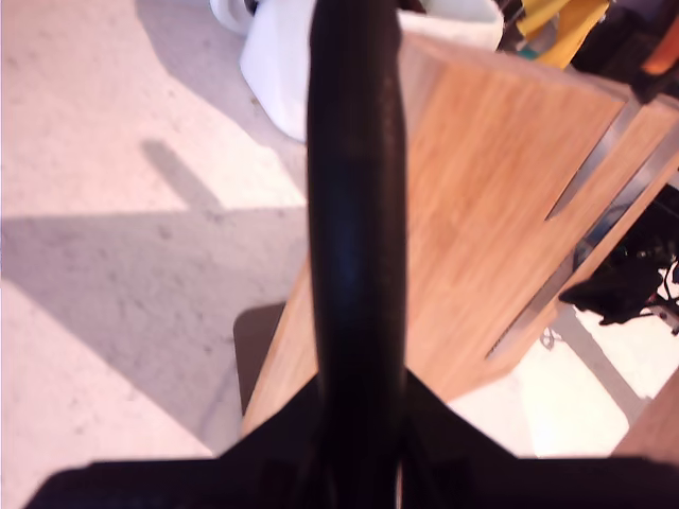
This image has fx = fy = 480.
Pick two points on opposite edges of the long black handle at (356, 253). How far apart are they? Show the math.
True size ~ 1.6 cm
Endpoints: (311, 253), (405, 253)
Size in pixels = 405 - 311 = 94 px
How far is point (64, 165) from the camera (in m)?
0.366
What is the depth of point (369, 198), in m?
0.074
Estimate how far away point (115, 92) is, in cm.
42.6
